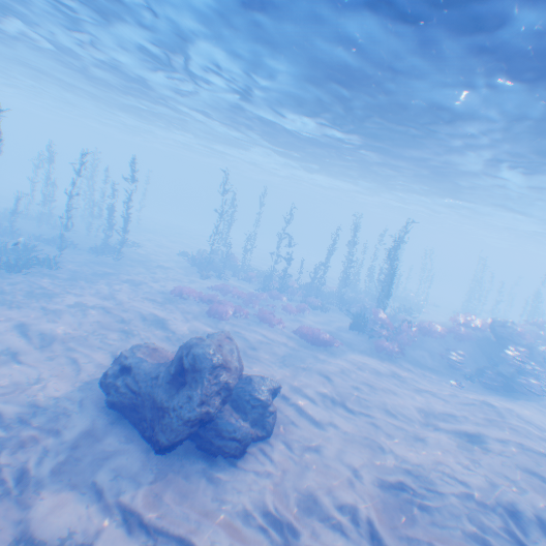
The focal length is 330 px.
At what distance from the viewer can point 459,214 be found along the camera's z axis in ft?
145

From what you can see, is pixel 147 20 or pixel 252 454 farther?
pixel 147 20

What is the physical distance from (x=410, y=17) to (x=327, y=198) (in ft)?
233

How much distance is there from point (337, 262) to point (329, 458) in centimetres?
5645

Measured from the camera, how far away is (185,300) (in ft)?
67.1

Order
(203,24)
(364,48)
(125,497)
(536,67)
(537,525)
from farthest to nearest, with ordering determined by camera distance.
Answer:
(203,24), (364,48), (536,67), (537,525), (125,497)

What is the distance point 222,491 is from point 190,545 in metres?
1.37

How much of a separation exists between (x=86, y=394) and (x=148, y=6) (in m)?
13.7

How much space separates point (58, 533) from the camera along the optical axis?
6.51m

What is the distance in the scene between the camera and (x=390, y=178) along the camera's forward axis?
106ft

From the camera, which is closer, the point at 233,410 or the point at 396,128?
the point at 233,410

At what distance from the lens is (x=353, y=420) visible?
12.0m

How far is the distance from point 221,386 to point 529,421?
1284cm

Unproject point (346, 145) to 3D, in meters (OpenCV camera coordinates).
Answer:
(5.62, -9.68, 24.16)

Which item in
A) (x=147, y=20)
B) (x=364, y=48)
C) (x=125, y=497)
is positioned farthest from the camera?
(x=147, y=20)

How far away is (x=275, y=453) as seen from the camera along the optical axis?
9623 mm

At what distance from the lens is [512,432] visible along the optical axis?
11748 millimetres

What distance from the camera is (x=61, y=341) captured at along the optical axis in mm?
12746

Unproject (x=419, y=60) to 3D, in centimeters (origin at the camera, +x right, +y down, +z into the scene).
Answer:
(496, -720, 1050)

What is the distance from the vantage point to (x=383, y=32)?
9603mm

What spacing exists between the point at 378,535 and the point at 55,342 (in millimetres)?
11797

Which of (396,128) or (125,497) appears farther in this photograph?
(396,128)

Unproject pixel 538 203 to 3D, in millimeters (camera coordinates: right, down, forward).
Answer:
(21686, -5722, 25330)
